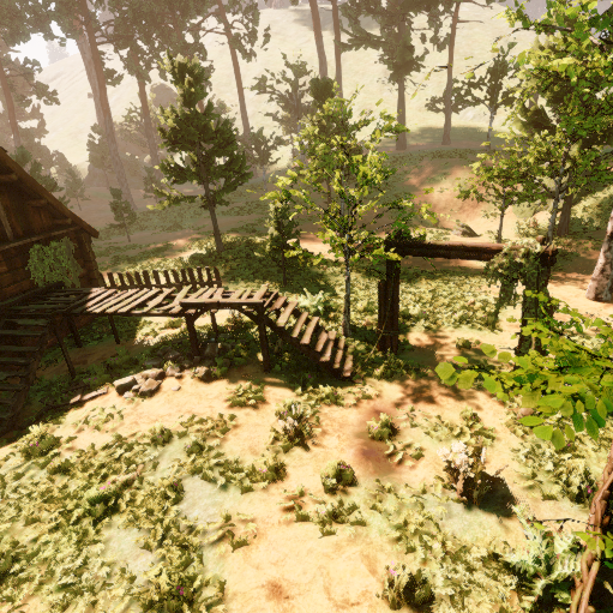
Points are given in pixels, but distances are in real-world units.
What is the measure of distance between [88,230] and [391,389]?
13413 mm

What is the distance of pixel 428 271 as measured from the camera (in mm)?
18843

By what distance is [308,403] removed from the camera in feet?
30.9

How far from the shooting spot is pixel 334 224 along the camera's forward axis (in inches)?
435

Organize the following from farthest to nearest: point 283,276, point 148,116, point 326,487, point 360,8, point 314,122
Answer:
point 148,116 > point 360,8 > point 314,122 > point 283,276 > point 326,487

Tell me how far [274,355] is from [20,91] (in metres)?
59.1

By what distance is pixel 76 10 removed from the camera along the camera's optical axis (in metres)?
32.8

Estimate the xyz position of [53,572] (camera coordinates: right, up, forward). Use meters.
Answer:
(-3.82, -4.04, 5.72)

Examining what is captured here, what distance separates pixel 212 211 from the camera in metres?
20.1

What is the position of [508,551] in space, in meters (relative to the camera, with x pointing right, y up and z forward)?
(3.06, -3.72, 5.46)

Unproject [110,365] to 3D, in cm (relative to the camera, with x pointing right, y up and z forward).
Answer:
(-587, -182, 1175)

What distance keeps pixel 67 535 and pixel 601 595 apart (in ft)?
26.6

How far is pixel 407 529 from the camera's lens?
601cm

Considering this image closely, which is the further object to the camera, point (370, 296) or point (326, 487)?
point (370, 296)

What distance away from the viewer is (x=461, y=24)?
7281cm

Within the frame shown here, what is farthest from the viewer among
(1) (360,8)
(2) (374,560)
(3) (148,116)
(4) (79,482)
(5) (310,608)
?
(3) (148,116)

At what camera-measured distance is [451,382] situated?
2.18m

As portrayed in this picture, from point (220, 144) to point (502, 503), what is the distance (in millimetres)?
18347

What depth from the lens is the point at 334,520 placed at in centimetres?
626

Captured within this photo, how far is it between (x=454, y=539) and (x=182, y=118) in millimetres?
18473

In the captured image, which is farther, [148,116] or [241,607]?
[148,116]

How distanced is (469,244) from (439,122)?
46.0m
